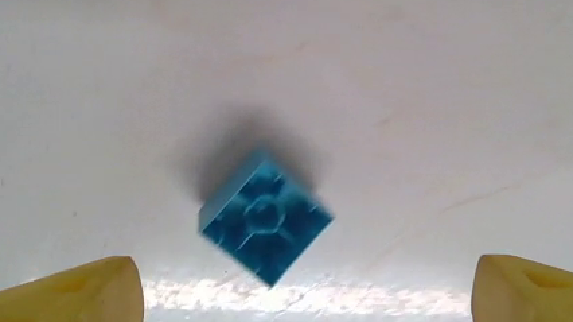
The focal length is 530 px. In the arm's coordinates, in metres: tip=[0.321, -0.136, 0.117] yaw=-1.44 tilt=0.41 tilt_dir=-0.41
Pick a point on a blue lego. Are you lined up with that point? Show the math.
Blue lego: pixel (265, 217)
Spot straight below the gripper: (251, 169)
Error right in the image ≈ 0.005 m
Error up in the image ≈ -0.018 m
Image right, in the arm's axes = (cos(yaw), sin(yaw)) = (cos(-1.44), sin(-1.44)) = (0.130, -0.991)
Image up, in the arm's axes = (-sin(yaw), cos(yaw)) = (0.991, 0.130)
Move = error right * image right + error up * image up = 0.005 * (0.130, -0.991) + (-0.018) * (0.991, 0.130) = (-0.017, -0.007) m
Target = tip + move = (0.321, -0.136) + (-0.017, -0.007) = (0.304, -0.143) m
Distance to move = sqrt((-0.017)^2 + (-0.007)^2) = 0.018 m
Lined up (within 0.02 m)? 0.018 < 0.02, so yes
